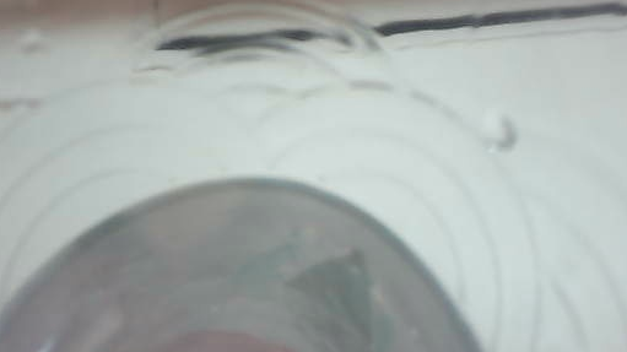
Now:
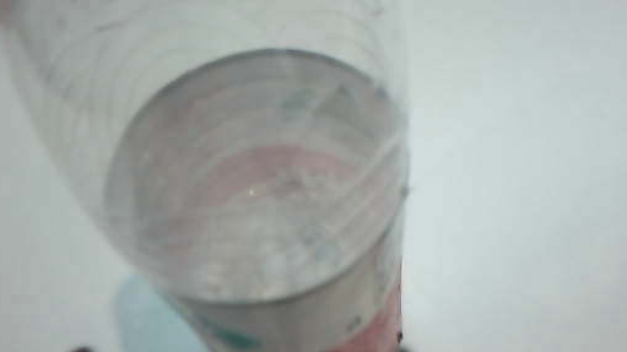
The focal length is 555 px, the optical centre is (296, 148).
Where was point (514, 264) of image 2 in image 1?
out of view
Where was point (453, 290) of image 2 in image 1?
out of view
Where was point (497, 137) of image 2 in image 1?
out of view
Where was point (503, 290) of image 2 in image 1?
out of view
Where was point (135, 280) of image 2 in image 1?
out of view
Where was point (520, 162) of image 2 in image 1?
out of view
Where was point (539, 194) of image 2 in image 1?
out of view
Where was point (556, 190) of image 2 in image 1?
out of view
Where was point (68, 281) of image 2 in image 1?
out of view
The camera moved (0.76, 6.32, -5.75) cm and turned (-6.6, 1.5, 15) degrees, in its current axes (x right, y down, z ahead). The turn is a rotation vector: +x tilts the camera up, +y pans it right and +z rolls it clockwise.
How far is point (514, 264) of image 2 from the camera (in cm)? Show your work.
Same point in image 1: out of view, so can't triangulate
Estimated depth ~ 22.6 cm
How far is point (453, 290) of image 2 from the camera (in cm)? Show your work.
Same point in image 1: out of view, so can't triangulate
Estimated depth ~ 22.3 cm
